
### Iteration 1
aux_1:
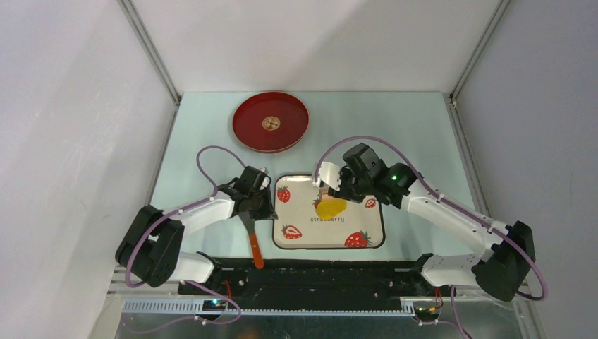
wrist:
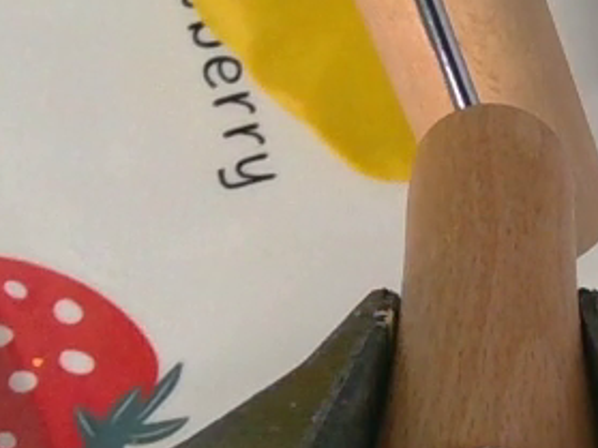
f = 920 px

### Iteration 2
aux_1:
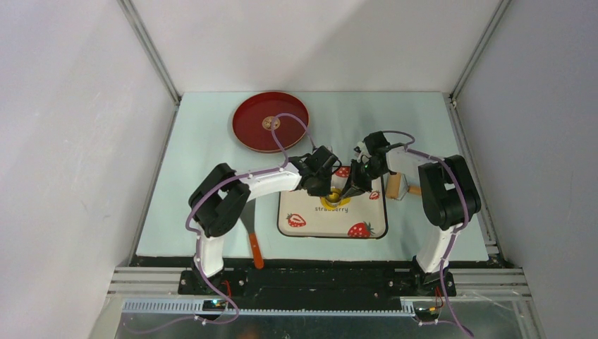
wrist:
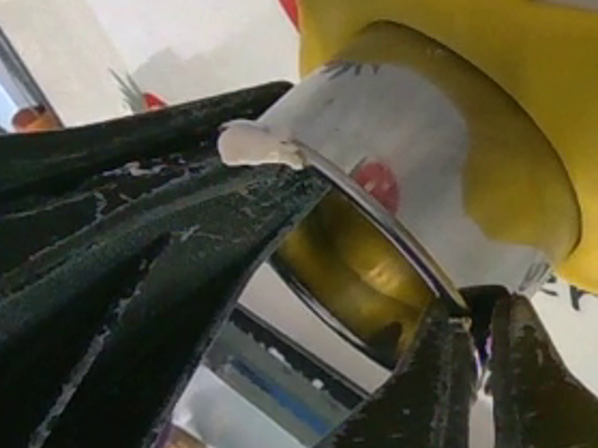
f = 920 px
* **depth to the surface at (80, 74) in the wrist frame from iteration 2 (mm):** 327
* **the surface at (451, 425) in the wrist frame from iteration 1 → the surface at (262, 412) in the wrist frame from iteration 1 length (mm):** 23
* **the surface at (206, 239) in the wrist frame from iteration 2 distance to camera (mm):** 162
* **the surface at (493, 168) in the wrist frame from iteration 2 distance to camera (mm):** 137
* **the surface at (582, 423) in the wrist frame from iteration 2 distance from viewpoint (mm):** 87
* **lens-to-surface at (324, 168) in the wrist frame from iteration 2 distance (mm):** 134
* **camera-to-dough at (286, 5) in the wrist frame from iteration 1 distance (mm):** 272
